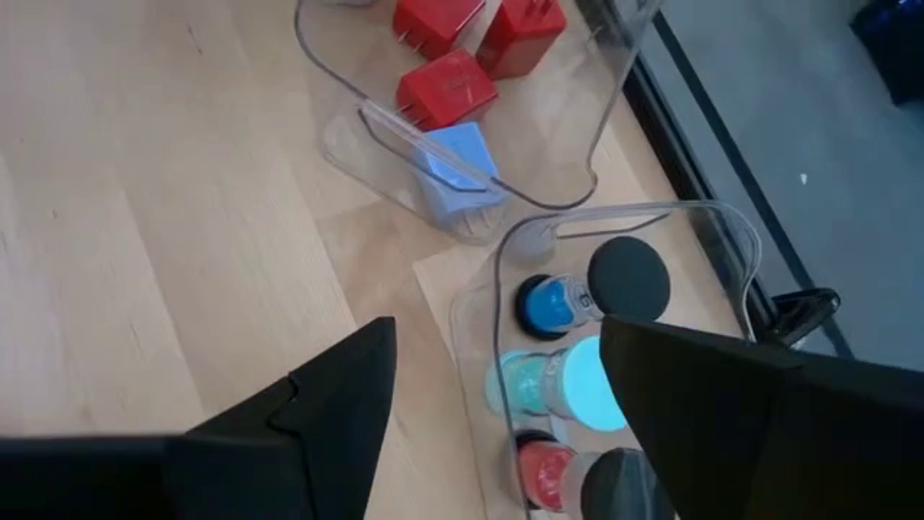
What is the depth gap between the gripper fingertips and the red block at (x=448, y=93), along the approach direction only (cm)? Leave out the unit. 24.1
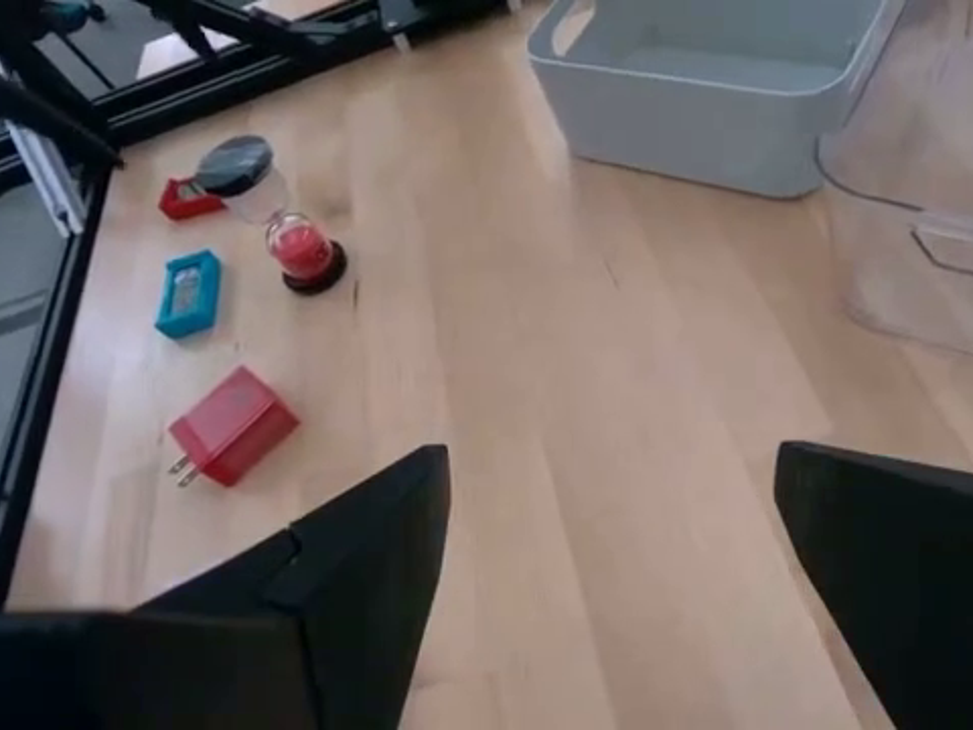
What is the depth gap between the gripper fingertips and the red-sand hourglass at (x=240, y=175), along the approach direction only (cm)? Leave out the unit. 29.1
